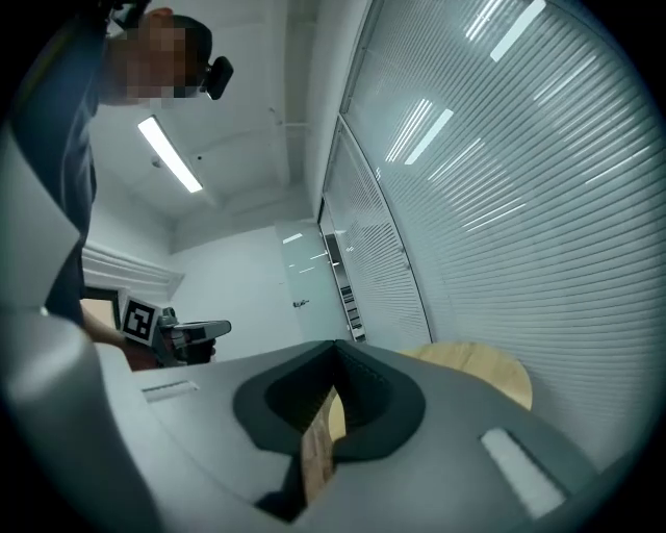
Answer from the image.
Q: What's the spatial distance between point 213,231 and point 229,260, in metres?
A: Approx. 0.782 m.
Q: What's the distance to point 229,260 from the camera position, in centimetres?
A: Approx. 271.2 cm.
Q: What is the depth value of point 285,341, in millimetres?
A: Approx. 2563 mm.
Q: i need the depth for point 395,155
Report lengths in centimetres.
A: Approx. 63.9 cm.
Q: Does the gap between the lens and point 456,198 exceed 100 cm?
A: Nope.
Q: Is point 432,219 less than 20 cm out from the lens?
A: Nope.
